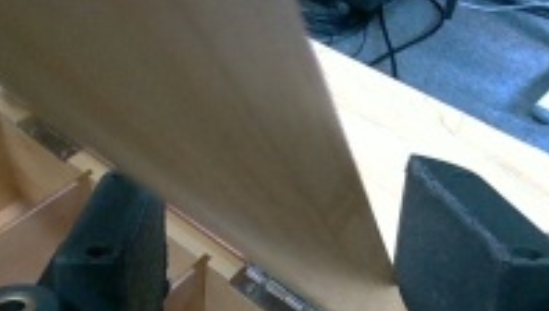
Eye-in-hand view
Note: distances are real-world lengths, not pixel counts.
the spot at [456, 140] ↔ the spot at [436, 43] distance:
139 cm
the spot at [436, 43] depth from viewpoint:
174 cm
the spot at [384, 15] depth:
184 cm
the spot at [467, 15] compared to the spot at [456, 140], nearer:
The spot at [456, 140]
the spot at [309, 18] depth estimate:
174 cm
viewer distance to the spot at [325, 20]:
176 cm
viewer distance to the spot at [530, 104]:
156 cm
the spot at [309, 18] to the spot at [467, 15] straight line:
50 cm
